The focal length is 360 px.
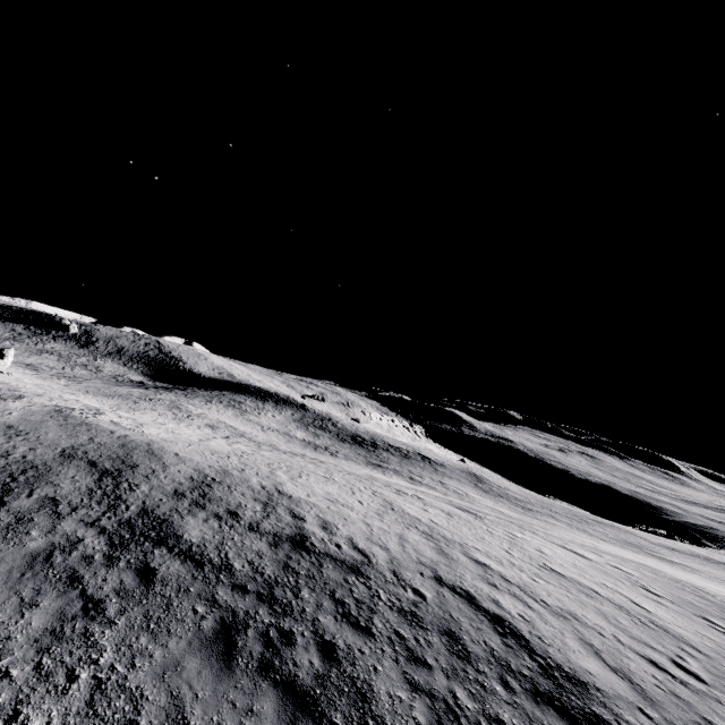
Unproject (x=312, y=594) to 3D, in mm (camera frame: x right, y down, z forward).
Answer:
(-1177, 5407, 8461)

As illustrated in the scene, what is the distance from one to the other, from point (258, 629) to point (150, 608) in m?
2.09

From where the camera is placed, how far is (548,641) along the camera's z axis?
929cm

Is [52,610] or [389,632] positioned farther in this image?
[389,632]

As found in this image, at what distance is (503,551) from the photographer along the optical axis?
15289 millimetres

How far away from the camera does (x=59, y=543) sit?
7.81 m

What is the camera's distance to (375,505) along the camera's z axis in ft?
53.9

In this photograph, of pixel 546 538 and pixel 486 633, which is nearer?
pixel 486 633

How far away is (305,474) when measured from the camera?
62.3ft

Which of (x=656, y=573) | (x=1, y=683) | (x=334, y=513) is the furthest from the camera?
(x=656, y=573)

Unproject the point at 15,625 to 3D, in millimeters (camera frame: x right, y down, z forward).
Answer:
(-5552, 4212, 5797)

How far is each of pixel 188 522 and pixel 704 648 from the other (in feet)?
53.4

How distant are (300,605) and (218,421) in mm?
40920

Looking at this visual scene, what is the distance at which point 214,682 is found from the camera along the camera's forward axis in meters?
5.84

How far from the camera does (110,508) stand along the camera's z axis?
9578 mm

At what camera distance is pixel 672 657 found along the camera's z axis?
10.3 meters

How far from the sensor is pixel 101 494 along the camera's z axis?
33.0ft

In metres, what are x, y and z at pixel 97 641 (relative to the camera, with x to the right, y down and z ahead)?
(-4.35, 4.59, 5.96)

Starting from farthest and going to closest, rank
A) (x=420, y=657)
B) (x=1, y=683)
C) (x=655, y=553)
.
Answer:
(x=655, y=553) > (x=420, y=657) > (x=1, y=683)

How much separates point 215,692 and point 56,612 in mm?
3146

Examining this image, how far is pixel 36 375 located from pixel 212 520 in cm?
4475

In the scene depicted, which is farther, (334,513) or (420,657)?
(334,513)

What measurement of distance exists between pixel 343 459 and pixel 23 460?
4146 centimetres
